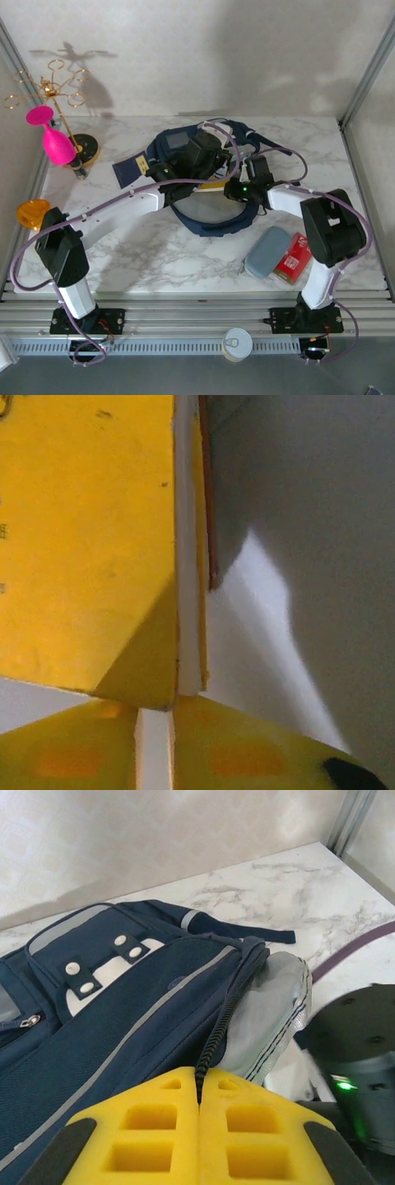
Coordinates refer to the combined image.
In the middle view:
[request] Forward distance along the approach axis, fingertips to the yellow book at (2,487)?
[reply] Around 3.1 centimetres.
